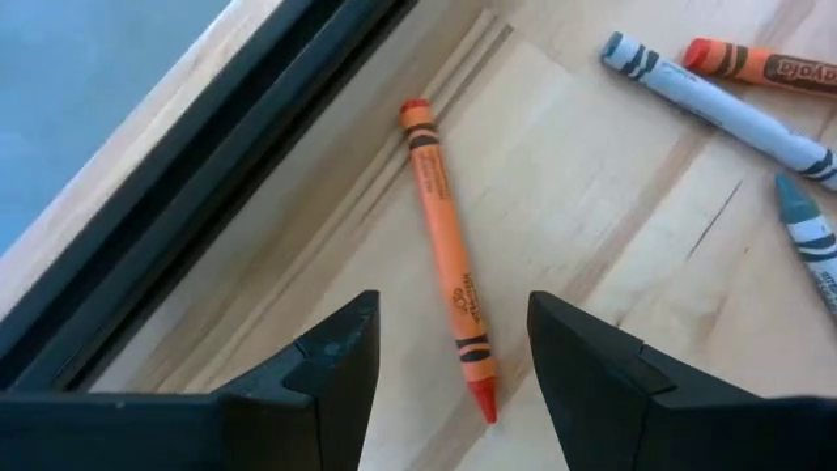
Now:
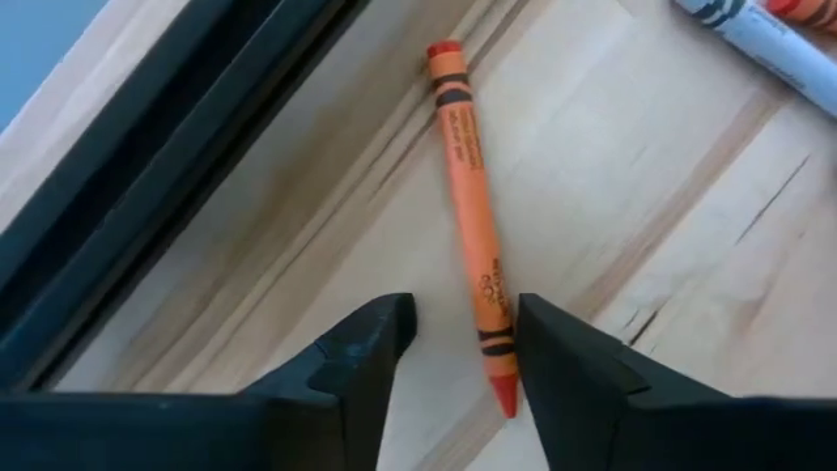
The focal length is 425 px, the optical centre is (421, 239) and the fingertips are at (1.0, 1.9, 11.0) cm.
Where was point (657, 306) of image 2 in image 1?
[618, 318]
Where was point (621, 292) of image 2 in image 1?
[583, 305]
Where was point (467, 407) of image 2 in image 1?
[448, 411]
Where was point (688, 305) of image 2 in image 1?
[648, 317]
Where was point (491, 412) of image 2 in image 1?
[472, 417]
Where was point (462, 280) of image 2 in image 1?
[437, 294]
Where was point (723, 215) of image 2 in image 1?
[671, 234]
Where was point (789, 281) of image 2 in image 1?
[737, 292]
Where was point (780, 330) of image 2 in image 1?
[734, 336]
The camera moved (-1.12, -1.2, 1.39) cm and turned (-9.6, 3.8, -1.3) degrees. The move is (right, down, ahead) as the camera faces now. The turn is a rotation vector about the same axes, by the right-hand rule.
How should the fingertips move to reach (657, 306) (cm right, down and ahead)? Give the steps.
In image 1: (618, 318)
Lens distortion: small
With the camera's turn undone = (618, 318) rotated by (9.6, -3.8, 1.3) degrees = (581, 249)
Parallax in x = 581 − 657 = -76 px
Pixels from centre = 581 − 421 = 160 px
Depth = (focal length × move right − pixels from centre × move ahead) ÷ parallax = (425 × (-1.12) − 160 × 1.39) ÷ (-76) = (-476 − 222.4) ÷ (-76) = -698.4 ÷ (-76) = 9.2 cm
Right of the camera = (x − centre x) × depth ÷ focal length = (657 − 421) × 9.2 ÷ 425 = 5.1 cm
Down from the camera = (y − centre y) × depth ÷ focal length = (306 − 239) × 9.2 ÷ 425 = 1.5 cm
From the fingertips = (right, down, depth) − fingertips = (5.1, 1.5, 9.2) − (1.0, 1.9, 11.0) = (4.1, -0.4, -1.8) cm
Between the fingers? maybe
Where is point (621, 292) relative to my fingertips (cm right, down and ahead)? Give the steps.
In image 1: (583, 305)
Lens distortion: small
With the camera's turn undone = (583, 305) rotated by (9.6, -3.8, 1.3) degrees = (549, 236)
Parallax in x = 549 − 621 = -72 px
Pixels from centre = 549 − 421 = 128 px
Depth = (focal length × move right − pixels from centre × move ahead) ÷ parallax = (425 × (-1.12) − 128 × 1.39) ÷ (-72) = (-476 − 177.92) ÷ (-72) = -653.92 ÷ (-72) = 9.1 cm
Right of the camera = (x − centre x) × depth ÷ focal length = (621 − 421) × 9.1 ÷ 425 = 4.3 cm
Down from the camera = (y − centre y) × depth ÷ focal length = (292 − 239) × 9.1 ÷ 425 = 1.1 cm
From the fingertips = (right, down, depth) − fingertips = (4.3, 1.1, 9.1) − (1.0, 1.9, 11.0) = (3.3, -0.8, -1.9) cm
Between the fingers? maybe
